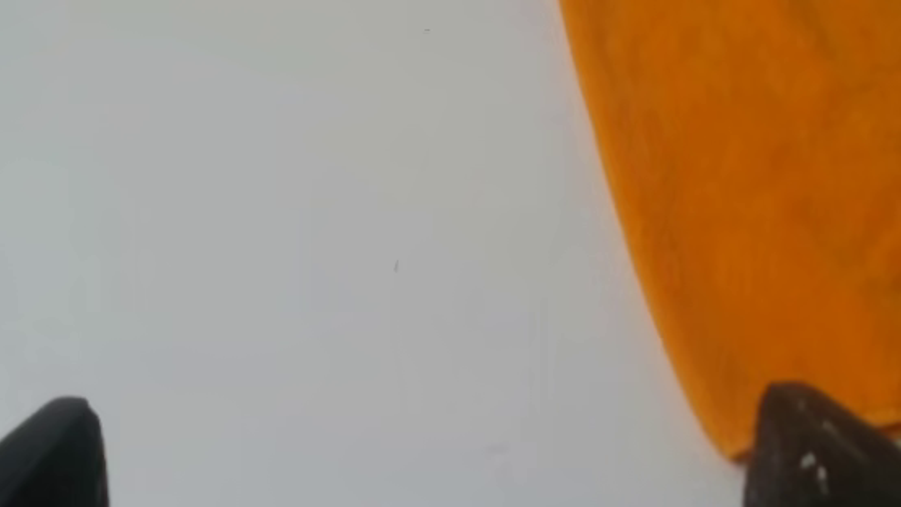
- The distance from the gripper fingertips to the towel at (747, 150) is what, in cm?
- Around 39.1 centimetres.
